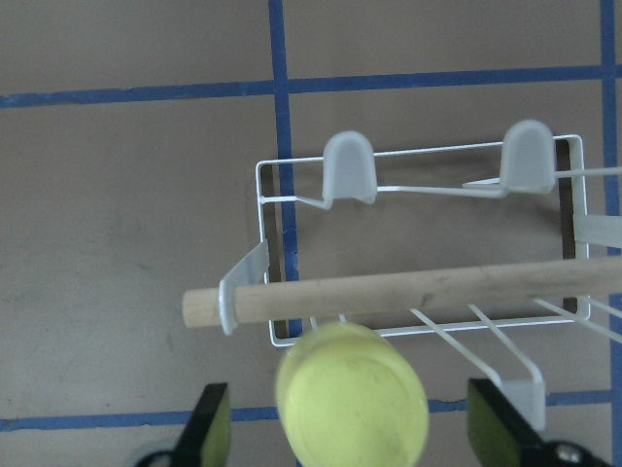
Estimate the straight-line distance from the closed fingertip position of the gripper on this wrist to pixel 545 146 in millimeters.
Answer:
118

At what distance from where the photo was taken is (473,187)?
1.068 ft

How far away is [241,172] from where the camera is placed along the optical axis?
327mm

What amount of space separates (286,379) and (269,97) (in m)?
0.211

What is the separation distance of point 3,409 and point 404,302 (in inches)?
13.45

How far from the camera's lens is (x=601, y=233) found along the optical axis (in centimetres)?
30.2

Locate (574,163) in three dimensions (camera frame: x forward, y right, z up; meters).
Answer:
(0.326, 0.188, 0.048)

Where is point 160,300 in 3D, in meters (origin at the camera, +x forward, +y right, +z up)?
(0.333, -0.115, -0.052)

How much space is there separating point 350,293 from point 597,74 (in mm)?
287

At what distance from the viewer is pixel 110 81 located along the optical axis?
12.71 inches

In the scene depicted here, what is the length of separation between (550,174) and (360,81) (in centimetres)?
18.5

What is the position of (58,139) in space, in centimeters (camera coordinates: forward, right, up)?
(32.5, -18.7, 6.6)

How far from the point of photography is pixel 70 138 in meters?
0.325

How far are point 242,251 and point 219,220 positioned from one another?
28 millimetres

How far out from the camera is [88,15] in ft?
1.050

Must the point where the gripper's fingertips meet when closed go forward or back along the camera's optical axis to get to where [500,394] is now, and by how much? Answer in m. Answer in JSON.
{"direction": "back", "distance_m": 0.022}

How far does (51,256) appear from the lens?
1.084 ft

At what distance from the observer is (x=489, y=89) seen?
32.4 centimetres

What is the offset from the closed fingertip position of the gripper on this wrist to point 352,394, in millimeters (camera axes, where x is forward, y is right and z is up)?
(11, 3, -2)

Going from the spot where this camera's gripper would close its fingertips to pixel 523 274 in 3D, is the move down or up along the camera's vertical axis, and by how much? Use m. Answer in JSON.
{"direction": "up", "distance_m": 0.045}

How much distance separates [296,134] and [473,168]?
0.430ft

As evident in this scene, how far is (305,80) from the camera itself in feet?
1.061
